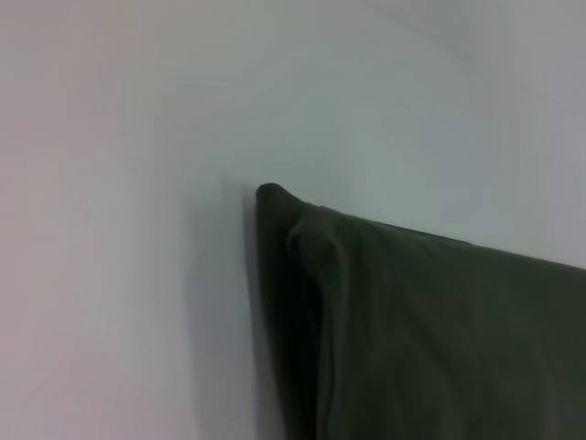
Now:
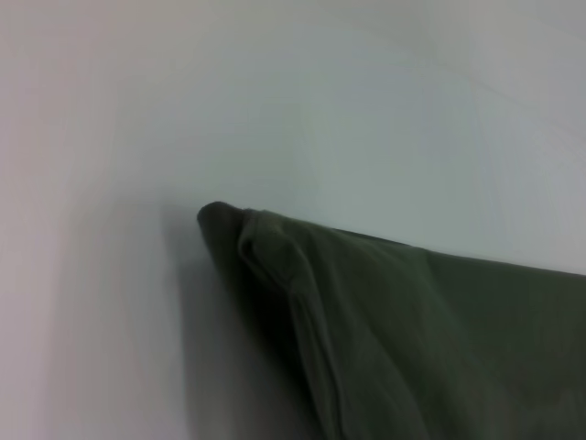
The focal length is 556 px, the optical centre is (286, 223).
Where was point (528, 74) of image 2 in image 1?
[582, 84]
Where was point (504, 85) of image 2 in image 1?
[558, 94]
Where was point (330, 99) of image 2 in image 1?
[393, 104]
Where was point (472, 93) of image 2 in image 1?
[527, 100]
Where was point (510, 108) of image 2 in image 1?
[565, 116]
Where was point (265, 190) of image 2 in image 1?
[336, 188]
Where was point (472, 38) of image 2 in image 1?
[526, 48]
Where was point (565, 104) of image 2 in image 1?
out of view
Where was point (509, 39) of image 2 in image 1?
[562, 49]
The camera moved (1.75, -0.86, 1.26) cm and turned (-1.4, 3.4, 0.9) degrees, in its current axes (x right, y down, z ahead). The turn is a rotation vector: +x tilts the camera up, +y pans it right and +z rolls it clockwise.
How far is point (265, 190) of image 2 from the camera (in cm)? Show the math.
In image 1: (336, 188)
Lens distortion: small
With the camera's turn undone = (336, 188) rotated by (1.4, -3.4, -0.9) degrees = (302, 174)
Shift in x = 302 - 265 = 37 px
Pixels from centre = 302 - 286 = 16 px
Depth = (focal length · move right - pixels from centre · move ahead) / shift = (556 · 1.75 - 16 · 1.26) / 37 = (973 - 20.16) / 37 = 952.84 / 37 = 25.8 cm
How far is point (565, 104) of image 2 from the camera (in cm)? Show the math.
In image 1: out of view, so can't triangulate
Depth ≈ 60.7 cm
